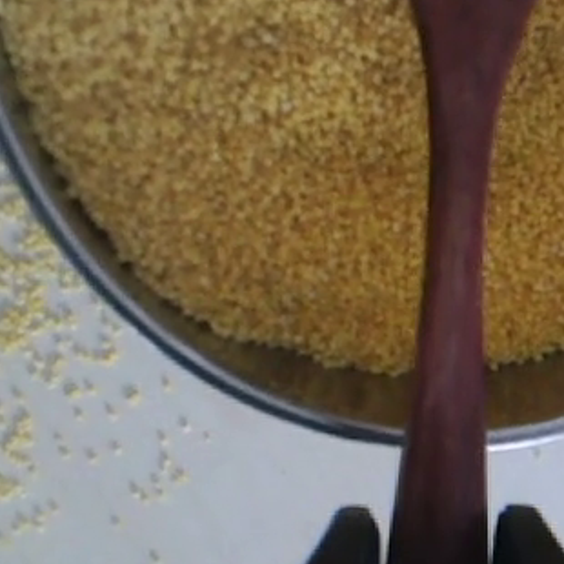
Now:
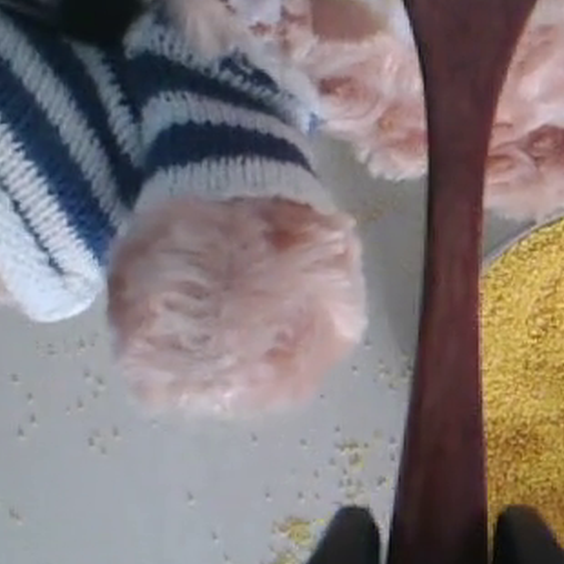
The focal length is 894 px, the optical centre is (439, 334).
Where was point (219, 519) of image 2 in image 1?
out of view
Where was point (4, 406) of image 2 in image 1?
out of view
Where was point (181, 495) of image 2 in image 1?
out of view
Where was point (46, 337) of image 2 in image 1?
out of view
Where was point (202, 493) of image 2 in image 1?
out of view
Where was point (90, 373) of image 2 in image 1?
out of view
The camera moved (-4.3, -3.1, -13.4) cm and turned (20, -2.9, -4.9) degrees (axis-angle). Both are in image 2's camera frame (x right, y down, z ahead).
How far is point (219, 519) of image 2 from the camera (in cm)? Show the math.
Match in image 1: out of view, so can't triangulate
Depth ≈ 30.8 cm
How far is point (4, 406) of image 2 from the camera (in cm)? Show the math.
Match in image 1: out of view, so can't triangulate
Depth ≈ 29.7 cm
